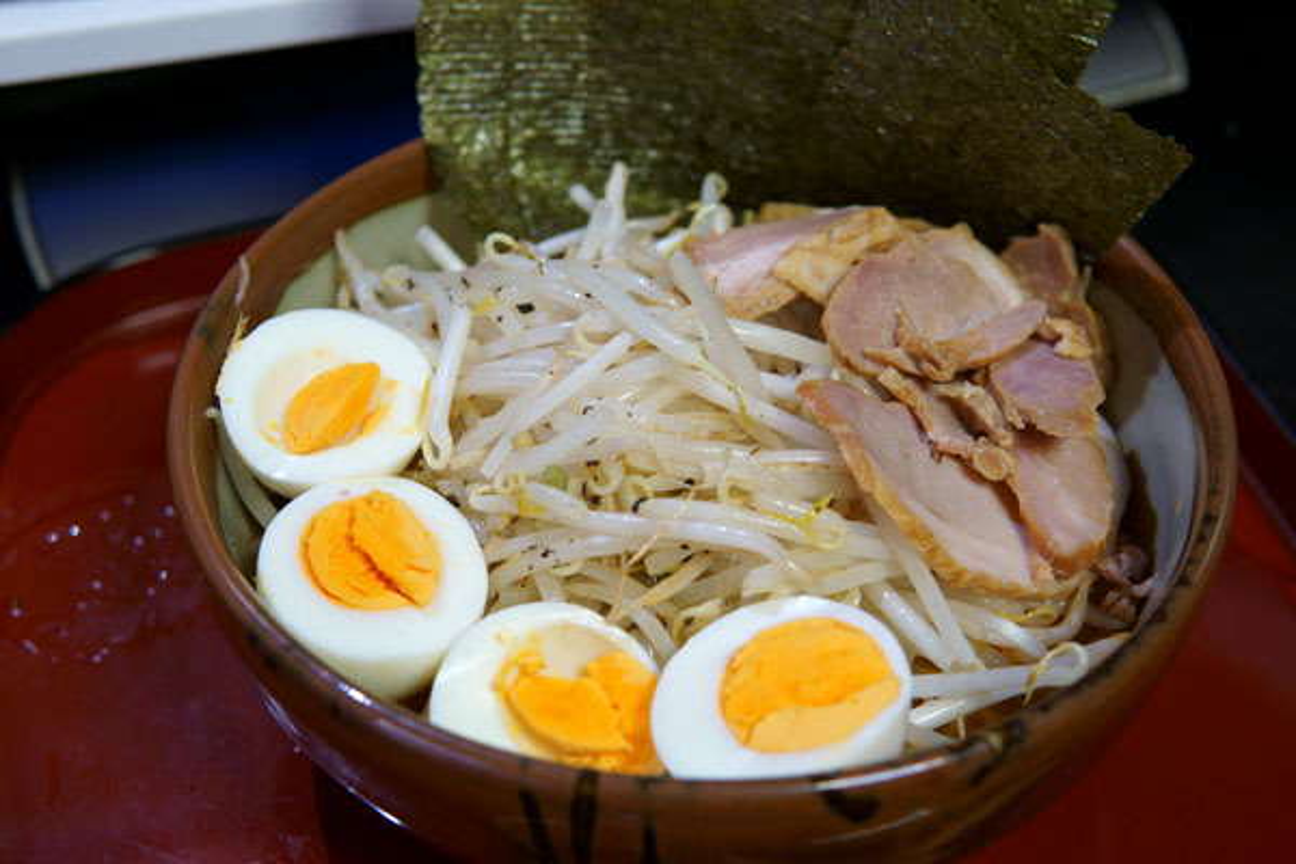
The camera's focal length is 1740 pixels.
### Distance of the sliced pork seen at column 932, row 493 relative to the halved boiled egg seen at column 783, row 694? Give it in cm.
5.8 cm

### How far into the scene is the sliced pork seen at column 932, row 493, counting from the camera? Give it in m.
0.322 m

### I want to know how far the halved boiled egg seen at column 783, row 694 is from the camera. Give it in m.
0.284 m

